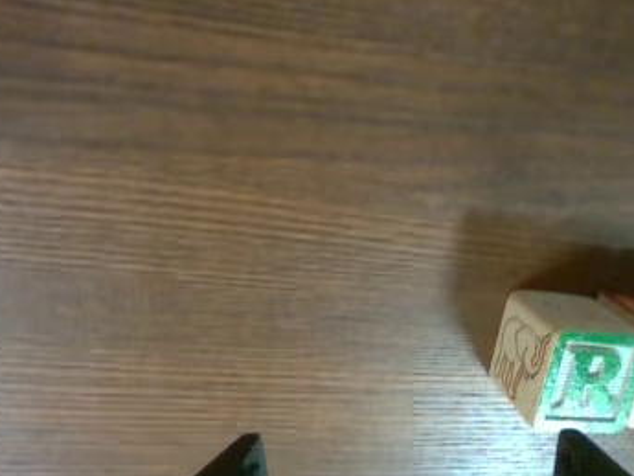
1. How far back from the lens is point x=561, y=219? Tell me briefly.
The camera is 16.8cm from point x=561, y=219.
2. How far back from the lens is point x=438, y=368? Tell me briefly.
The camera is 17.5cm from point x=438, y=368.
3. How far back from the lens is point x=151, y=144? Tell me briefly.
The camera is 15.2cm from point x=151, y=144.
